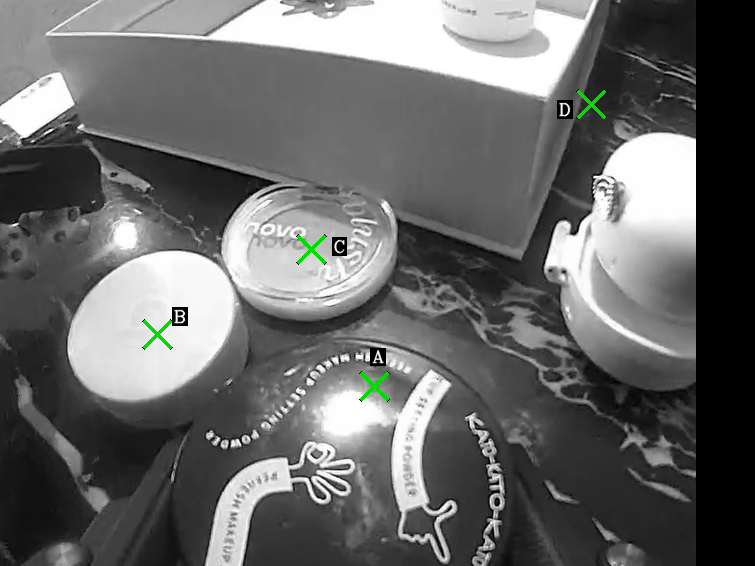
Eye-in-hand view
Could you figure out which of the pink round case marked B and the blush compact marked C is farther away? The blush compact.
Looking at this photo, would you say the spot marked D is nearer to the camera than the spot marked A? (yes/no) No.
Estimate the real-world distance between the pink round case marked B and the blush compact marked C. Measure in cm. About 5.6 centimeters.
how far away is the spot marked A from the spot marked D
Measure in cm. About 19.4 centimeters.
